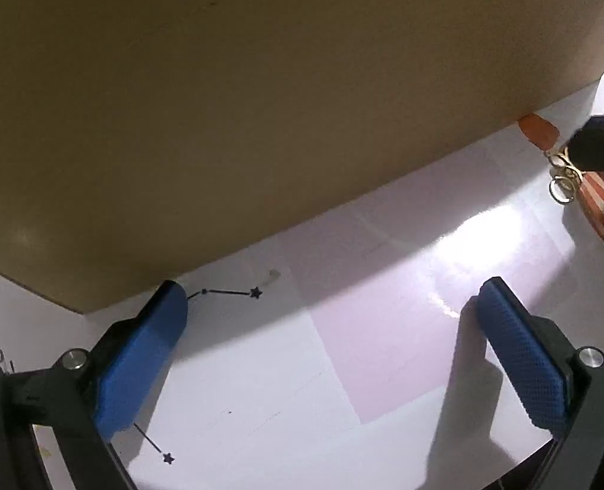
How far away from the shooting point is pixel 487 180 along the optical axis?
132mm

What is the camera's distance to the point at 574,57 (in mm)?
110

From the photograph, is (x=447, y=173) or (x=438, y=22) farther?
(x=447, y=173)

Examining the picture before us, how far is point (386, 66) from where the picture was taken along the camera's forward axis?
0.240 ft

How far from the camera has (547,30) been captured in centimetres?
8.3

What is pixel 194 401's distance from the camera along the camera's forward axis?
0.110 meters

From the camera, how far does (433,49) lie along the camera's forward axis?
0.073 metres

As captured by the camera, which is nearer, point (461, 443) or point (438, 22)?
point (438, 22)

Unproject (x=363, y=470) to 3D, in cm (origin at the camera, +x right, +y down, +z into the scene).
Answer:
(1.7, 7.2, 9.9)

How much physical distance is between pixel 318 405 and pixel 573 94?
198 mm

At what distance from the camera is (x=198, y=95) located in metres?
0.060

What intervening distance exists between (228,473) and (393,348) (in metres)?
0.069

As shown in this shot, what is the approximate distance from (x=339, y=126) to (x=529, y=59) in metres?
0.077

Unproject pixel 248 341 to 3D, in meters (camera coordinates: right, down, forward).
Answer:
(-0.018, 0.032, 0.117)

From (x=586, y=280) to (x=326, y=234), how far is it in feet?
0.347

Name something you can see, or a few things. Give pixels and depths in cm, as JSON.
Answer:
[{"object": "table", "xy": [331, 370], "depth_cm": 11.2}, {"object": "box", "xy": [271, 44], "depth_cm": 5.6}]

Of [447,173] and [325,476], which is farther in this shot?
[447,173]

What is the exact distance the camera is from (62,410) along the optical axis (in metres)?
0.057
